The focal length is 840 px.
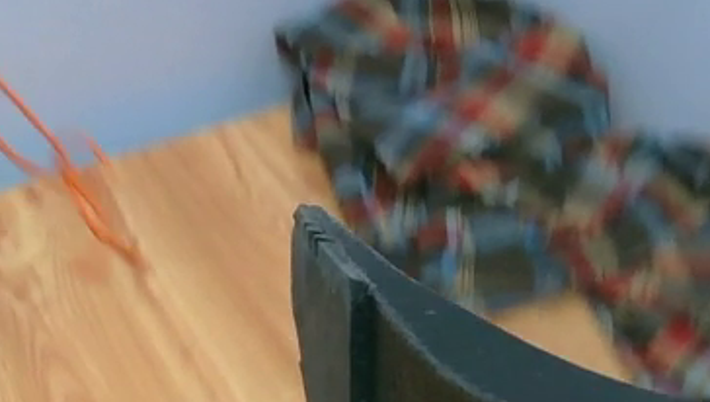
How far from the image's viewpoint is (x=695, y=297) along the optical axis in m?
0.662

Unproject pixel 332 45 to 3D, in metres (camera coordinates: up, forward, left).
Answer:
(0.144, 0.782, 0.022)

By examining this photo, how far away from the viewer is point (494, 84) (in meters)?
0.750

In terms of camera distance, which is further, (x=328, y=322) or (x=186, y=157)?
(x=186, y=157)

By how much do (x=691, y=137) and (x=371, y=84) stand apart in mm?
260

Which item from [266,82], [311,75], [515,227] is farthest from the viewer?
[266,82]

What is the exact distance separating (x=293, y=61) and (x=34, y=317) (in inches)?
13.99

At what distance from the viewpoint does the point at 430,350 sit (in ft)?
0.285

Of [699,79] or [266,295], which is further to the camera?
[699,79]

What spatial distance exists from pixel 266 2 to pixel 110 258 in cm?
29.4

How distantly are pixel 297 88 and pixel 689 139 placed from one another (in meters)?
0.331

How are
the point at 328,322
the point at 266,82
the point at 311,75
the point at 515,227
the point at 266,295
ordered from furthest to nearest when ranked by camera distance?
the point at 266,82 → the point at 311,75 → the point at 515,227 → the point at 266,295 → the point at 328,322

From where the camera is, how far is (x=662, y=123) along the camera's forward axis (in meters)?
0.775

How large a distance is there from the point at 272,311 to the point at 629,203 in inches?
11.38

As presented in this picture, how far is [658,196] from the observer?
727mm

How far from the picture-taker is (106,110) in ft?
2.441

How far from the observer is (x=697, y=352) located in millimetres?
617

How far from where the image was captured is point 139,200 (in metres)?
0.684

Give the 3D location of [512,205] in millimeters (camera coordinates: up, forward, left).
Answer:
(-2, 686, -115)

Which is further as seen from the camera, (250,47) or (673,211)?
(250,47)

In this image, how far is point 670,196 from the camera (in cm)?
73.0

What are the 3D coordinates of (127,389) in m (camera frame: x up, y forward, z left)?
(-0.124, 0.547, 0.149)

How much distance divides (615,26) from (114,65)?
0.438 metres
